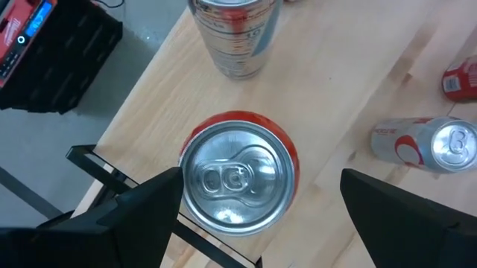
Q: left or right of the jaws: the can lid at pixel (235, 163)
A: From what I can see, left.
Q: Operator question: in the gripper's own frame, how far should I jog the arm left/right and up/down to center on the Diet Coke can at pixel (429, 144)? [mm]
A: Shift 190 mm to the right and 39 mm down.
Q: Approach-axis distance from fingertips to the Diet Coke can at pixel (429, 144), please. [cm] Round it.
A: Looks like 14 cm.
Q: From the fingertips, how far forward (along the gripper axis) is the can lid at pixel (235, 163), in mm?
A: About 8 mm along the axis.
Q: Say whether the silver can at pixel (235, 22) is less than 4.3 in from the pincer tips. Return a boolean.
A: True
